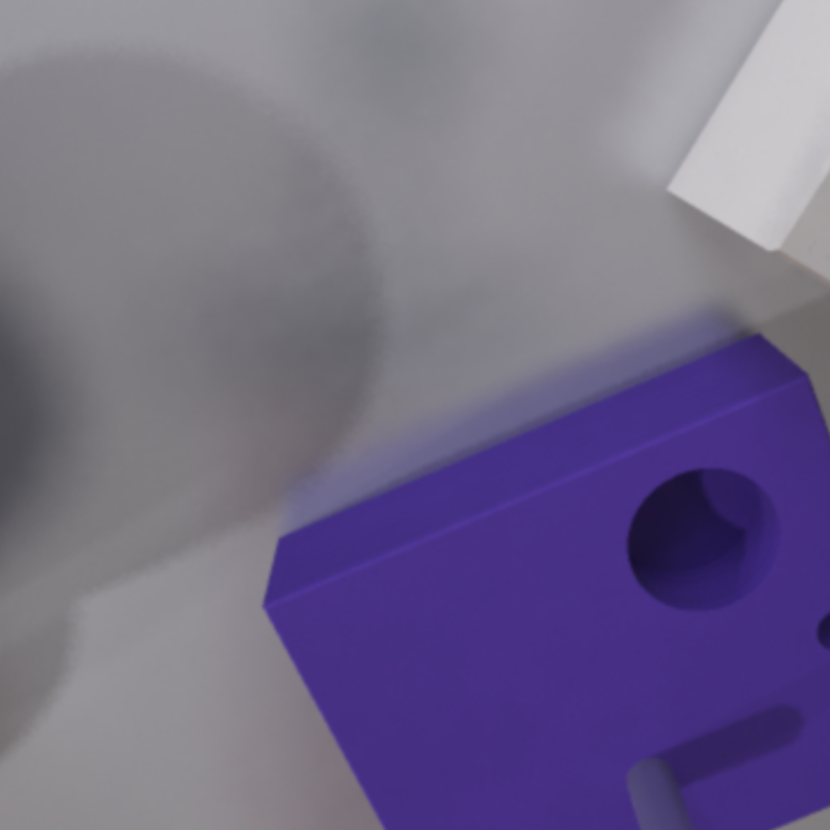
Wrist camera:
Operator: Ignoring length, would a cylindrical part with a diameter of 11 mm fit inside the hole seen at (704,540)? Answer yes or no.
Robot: yes
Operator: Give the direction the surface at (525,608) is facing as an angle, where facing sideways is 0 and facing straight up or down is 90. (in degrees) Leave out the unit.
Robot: 90
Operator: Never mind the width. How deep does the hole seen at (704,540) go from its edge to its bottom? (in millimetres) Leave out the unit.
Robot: 13
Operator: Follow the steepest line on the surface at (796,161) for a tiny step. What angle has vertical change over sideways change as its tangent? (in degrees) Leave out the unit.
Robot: 90
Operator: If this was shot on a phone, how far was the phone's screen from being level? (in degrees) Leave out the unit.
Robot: 19
